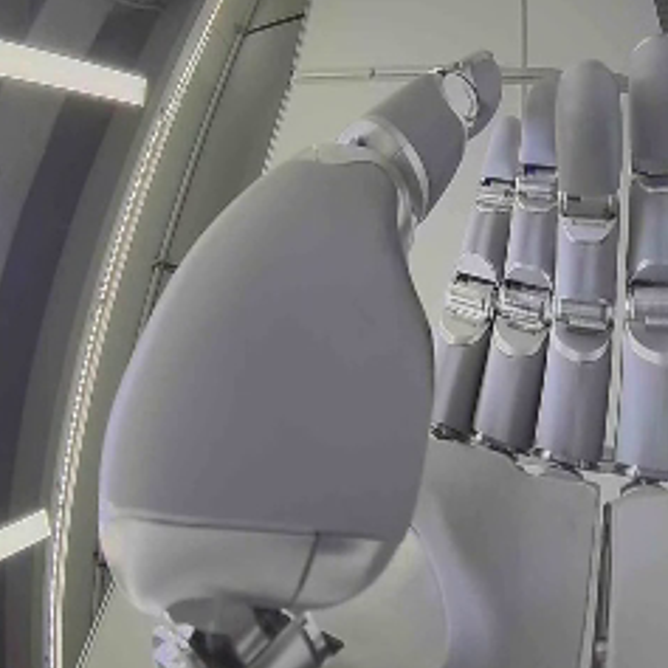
Taking depth into account, point x=305, y=38 and point x=156, y=7 are 0.99 metres apart.
Taking depth into account, point x=407, y=66 and point x=432, y=249 are 0.51 metres apart.
Taking depth into account, point x=71, y=178 and point x=139, y=170 are 0.32 metres apart.
The distance from the camera to point x=156, y=7 is 1.59 metres.
